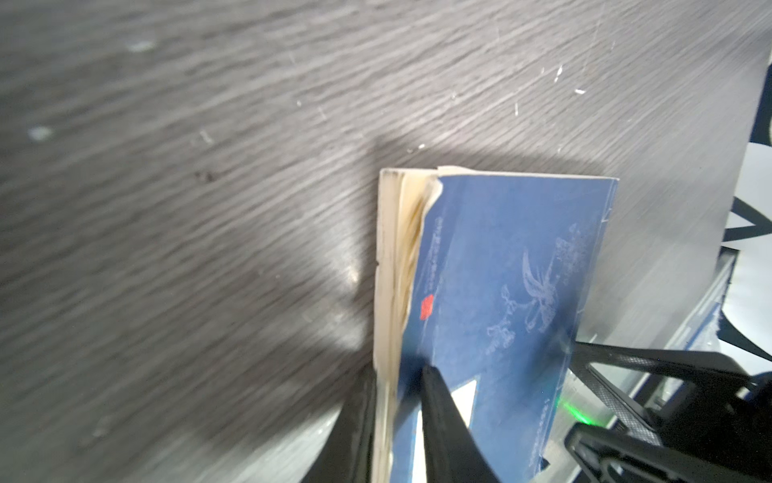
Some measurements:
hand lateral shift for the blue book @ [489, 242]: 3.6 cm to the right
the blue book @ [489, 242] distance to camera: 9.8 cm
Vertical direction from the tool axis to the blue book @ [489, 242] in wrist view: up
